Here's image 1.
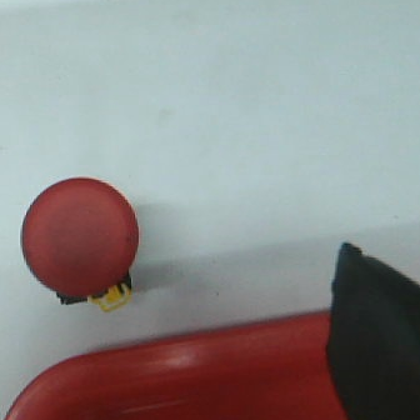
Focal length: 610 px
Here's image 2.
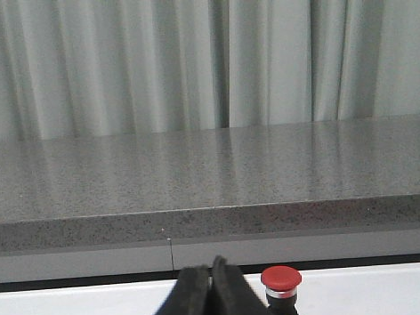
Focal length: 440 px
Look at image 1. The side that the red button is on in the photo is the left.
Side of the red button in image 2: right.
